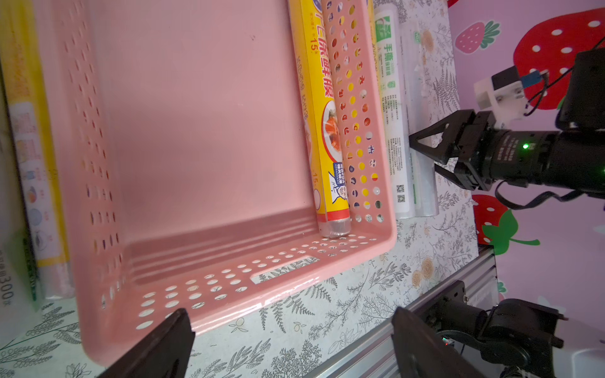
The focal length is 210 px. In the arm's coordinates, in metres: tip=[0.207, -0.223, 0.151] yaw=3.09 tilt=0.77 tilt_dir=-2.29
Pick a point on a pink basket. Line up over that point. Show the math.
Pink basket: at (171, 82)
Where the gripper would land: (231, 267)
Gap right in the picture ≈ -0.055 m
Gap up in the picture ≈ 0.163 m
Picture right, in the arm's axes = (cos(yaw), sin(yaw)) = (cos(3.09), sin(3.09)) = (-0.999, 0.052)
Picture up, in the arm's axes = (-sin(yaw), cos(yaw)) = (-0.052, -0.999)
Move = gap right × picture right + gap up × picture up = -0.055 × (-0.999, 0.052) + 0.163 × (-0.052, -0.999) = (0.046, -0.166) m
Target = tip + move = (0.207, -0.223) + (0.046, -0.166) = (0.253, -0.389) m
Length of the move = √(0.046² + (-0.166)²) = 0.172 m
Already lined up (within 0.02 m)? 0.172 ≥ 0.02, so no
